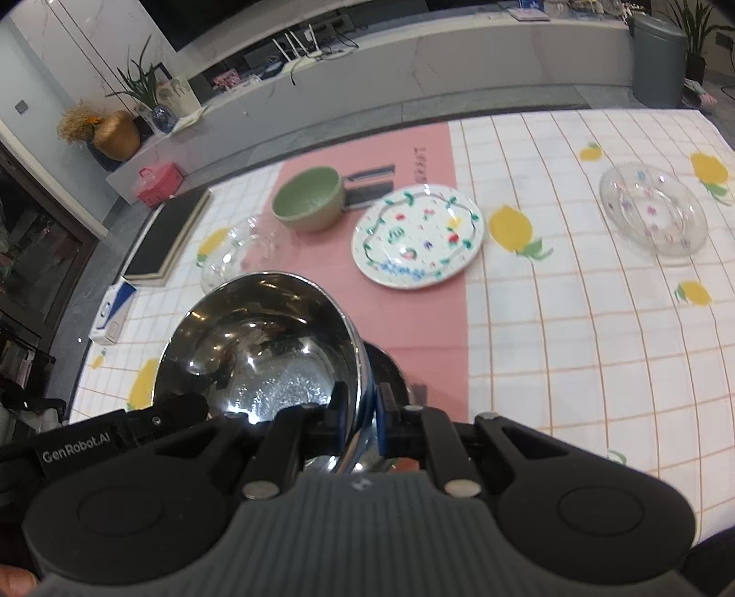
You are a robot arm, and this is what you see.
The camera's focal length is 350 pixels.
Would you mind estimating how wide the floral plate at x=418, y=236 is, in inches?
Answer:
5.9 inches.
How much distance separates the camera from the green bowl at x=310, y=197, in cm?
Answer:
44.6 centimeters.
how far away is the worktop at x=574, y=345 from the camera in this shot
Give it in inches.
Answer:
10.2 inches.
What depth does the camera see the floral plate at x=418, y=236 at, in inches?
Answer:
14.6 inches.
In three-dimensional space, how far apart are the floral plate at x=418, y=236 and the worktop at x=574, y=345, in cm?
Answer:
20.2 centimeters.
